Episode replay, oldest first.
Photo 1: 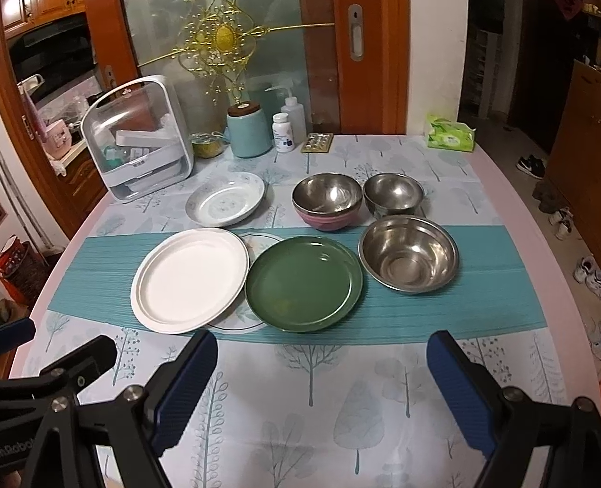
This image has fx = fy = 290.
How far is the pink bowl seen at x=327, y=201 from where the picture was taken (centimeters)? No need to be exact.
52 cm or so.
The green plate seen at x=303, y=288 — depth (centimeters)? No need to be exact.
Approximately 43 cm.
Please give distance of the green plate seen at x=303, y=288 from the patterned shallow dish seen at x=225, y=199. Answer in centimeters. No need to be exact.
The distance is about 30 cm.
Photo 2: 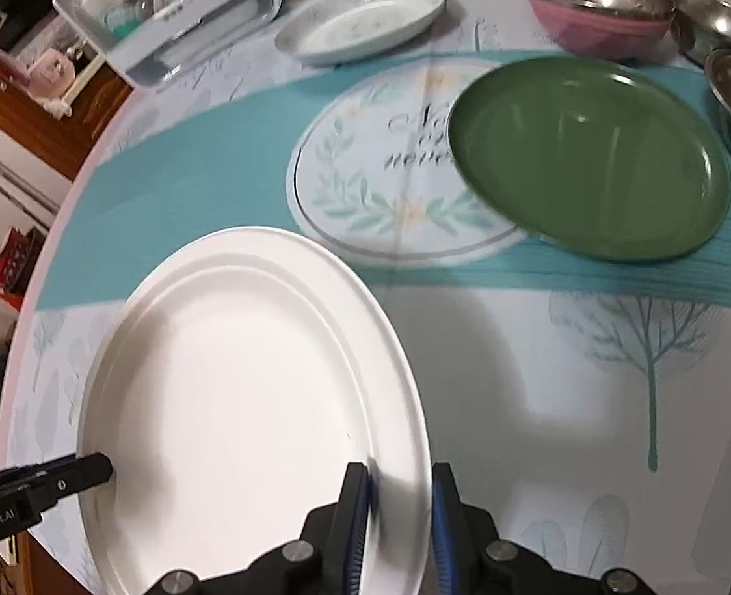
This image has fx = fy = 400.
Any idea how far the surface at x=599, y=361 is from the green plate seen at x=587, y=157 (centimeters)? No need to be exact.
Around 13 cm.
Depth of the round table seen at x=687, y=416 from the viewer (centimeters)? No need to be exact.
13 cm, roughly.
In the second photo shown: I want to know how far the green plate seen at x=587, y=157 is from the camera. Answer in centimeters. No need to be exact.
Roughly 20 cm.
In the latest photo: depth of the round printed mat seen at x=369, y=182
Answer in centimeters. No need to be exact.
That's 25 cm.
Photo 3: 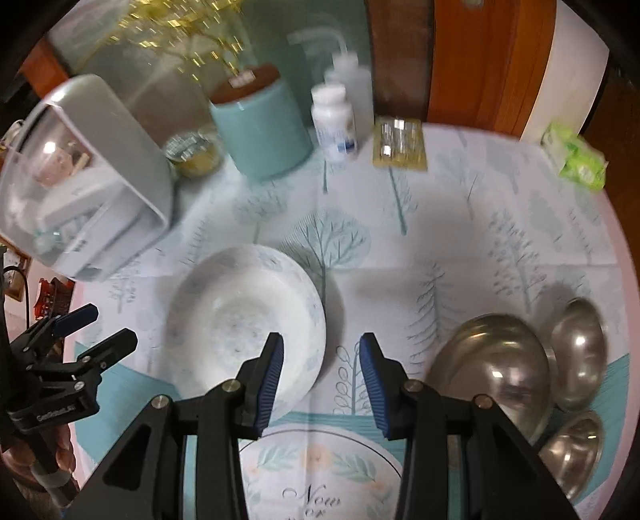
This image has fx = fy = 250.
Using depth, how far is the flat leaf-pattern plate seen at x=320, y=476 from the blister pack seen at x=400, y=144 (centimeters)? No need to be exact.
I get 40 cm.
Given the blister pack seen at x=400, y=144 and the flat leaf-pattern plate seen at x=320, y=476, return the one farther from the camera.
The blister pack, I'd say.
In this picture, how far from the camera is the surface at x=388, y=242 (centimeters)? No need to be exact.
25 cm, roughly.
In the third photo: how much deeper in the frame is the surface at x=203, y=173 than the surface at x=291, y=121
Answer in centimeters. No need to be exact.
Around 9 cm deeper.
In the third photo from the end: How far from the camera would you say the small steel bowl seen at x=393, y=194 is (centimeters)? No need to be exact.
The small steel bowl seen at x=393, y=194 sits about 51 cm away.
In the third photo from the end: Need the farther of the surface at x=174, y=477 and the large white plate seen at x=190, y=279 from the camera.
The large white plate seen at x=190, y=279.
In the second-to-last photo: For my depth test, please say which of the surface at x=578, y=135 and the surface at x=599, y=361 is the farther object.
The surface at x=578, y=135 is further away.
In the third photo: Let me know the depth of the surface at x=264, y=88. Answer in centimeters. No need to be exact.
20 cm, roughly.
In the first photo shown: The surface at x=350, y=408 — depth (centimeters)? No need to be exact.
I'd say 30 cm.
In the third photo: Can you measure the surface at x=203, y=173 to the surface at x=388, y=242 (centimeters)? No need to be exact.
It comes to 30 cm.
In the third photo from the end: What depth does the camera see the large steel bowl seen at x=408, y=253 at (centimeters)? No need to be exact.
I'd estimate 45 cm.
